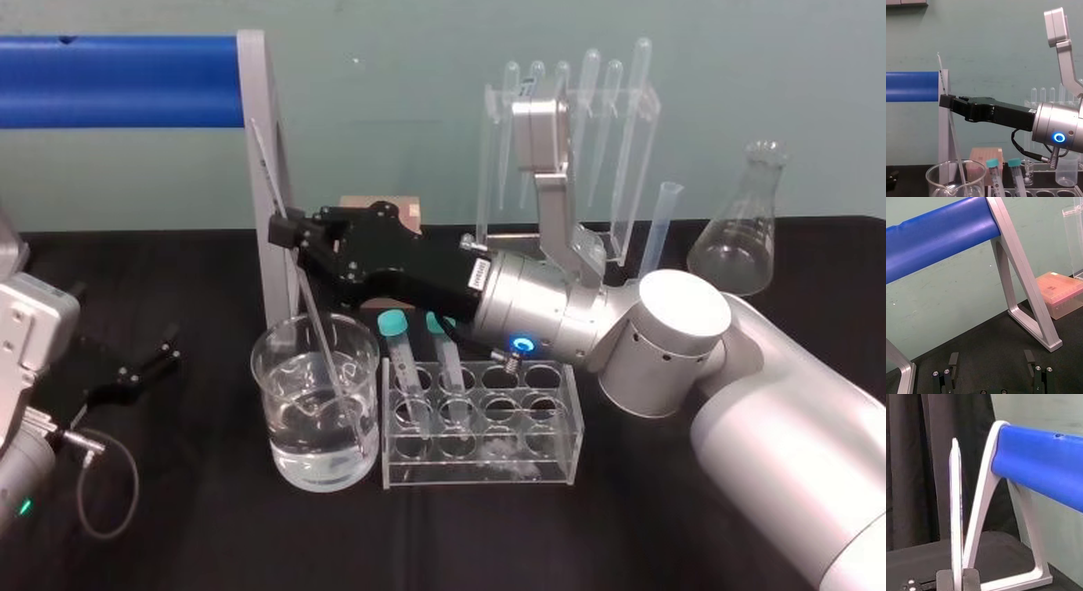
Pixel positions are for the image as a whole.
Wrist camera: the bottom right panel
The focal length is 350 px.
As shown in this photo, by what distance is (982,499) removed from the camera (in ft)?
1.680

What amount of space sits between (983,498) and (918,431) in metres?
0.547

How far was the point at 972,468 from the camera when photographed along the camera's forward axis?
37.80 inches

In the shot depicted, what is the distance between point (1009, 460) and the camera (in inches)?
18.29

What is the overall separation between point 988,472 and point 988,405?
54.7cm

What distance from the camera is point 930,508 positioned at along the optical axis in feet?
3.477

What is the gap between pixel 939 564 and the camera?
0.672 meters

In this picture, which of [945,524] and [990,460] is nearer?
[990,460]

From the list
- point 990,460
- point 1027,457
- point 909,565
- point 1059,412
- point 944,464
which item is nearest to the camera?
point 1027,457

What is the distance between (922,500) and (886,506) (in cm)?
14.6

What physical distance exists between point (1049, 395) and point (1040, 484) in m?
0.669

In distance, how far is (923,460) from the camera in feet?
3.331

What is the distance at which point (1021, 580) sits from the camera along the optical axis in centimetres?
58.8

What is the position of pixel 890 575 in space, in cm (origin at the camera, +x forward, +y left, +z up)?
(63.9, 17.4, -15.4)

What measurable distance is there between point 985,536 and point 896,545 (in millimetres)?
392

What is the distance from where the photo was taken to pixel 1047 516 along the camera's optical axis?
3.795 ft

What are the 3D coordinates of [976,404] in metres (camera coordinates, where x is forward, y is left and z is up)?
(0.983, 0.023, 0.256)

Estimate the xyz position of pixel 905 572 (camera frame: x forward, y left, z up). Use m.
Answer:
(0.648, 0.148, -0.148)

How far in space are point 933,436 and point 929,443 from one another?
0.092 metres

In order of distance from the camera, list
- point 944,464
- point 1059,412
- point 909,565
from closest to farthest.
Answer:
point 909,565
point 944,464
point 1059,412

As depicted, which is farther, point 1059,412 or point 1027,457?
point 1059,412

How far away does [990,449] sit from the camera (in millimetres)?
500
